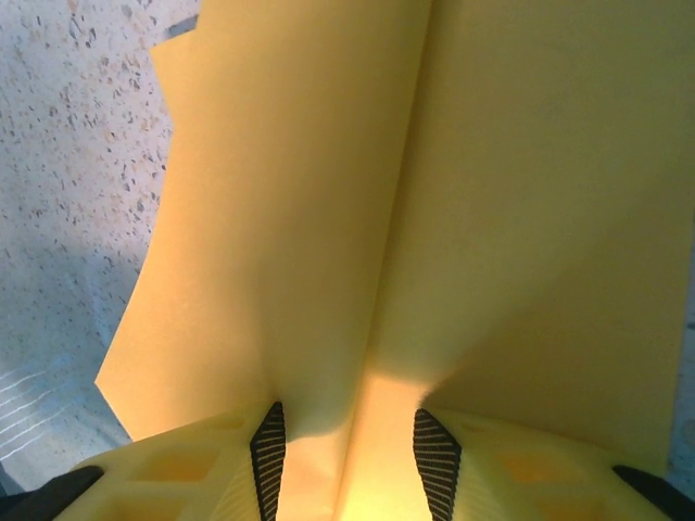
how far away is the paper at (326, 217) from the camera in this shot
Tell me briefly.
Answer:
Estimated at 8.3 centimetres.
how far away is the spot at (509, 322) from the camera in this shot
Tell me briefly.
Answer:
Estimated at 7.1 centimetres.
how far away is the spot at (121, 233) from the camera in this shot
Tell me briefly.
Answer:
Estimated at 13.7 centimetres.
